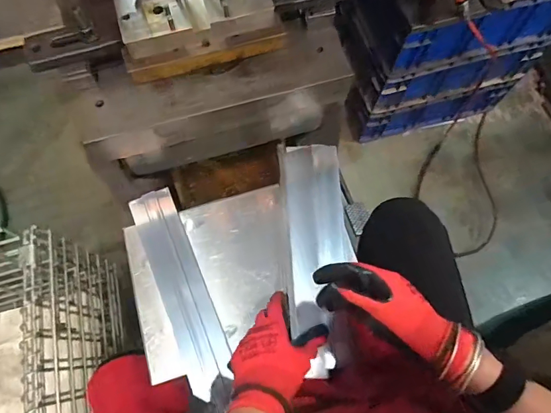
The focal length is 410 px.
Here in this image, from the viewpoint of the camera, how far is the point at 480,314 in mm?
1220

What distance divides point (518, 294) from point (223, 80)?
1.106m

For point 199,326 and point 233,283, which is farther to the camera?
point 233,283

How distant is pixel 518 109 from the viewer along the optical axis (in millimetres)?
1354

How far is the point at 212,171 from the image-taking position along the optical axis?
119.0 centimetres

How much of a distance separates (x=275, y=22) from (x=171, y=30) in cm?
13.1

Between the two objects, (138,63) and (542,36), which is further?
(542,36)

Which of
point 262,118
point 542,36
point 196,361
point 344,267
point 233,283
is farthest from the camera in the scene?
point 542,36

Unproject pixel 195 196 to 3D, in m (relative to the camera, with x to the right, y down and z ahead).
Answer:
(-0.235, -0.030, 1.197)

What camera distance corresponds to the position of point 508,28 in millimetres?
972

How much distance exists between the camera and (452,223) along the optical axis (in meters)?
1.251

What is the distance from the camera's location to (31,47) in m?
0.481

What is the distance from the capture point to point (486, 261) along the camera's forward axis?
4.053ft

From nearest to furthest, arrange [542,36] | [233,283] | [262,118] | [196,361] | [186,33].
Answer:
[186,33], [196,361], [262,118], [233,283], [542,36]

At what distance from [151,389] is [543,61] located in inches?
56.09

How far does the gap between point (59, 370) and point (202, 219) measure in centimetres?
34.3

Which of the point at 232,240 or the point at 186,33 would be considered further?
the point at 232,240

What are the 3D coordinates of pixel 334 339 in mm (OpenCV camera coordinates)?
(78, 177, 562)

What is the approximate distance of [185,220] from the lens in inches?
28.76

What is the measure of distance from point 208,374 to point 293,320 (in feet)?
0.437

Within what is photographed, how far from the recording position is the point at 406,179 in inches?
48.03

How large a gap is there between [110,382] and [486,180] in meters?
1.130

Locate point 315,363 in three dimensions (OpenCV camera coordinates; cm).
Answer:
(5.2, 20.3, 54.9)
